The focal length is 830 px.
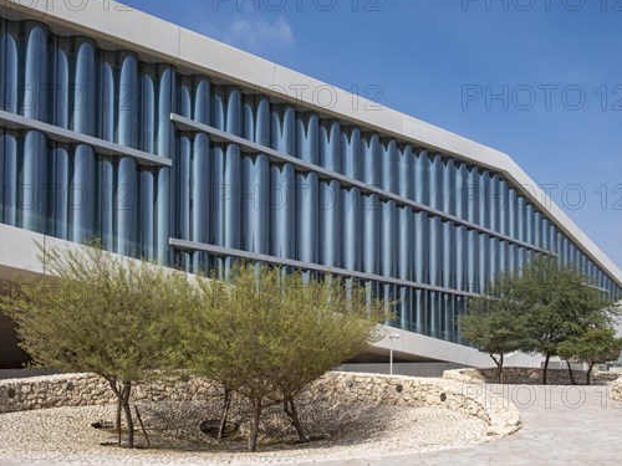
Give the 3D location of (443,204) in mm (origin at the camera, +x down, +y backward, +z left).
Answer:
(-1579, -45730, -7308)

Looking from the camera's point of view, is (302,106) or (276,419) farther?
(302,106)

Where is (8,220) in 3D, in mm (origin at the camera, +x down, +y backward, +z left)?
(-361, -24483, 8810)

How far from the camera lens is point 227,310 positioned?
1787 cm

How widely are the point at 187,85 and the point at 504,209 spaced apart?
1067 inches

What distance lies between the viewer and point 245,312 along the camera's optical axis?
17675 millimetres

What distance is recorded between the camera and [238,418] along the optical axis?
2342 centimetres

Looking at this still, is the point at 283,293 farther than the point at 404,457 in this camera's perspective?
Yes

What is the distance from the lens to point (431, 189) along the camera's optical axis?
44.7m

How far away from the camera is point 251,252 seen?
3329 centimetres

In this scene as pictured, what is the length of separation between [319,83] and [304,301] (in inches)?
801

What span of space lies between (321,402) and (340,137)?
58.1ft

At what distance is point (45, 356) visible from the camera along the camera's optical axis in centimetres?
1892

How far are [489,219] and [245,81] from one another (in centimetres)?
2269

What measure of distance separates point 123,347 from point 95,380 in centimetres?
566

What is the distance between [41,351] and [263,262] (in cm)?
1522

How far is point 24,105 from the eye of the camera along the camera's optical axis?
25901mm

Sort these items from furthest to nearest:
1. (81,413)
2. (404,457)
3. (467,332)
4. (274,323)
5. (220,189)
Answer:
(467,332) > (220,189) > (81,413) > (274,323) > (404,457)

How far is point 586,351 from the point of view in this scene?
113 ft

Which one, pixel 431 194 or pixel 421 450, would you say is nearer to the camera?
pixel 421 450

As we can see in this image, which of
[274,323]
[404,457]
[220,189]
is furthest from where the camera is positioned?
[220,189]

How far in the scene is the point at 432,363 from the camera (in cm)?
4235

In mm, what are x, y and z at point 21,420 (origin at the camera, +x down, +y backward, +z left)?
(4511, -20157, 6942)
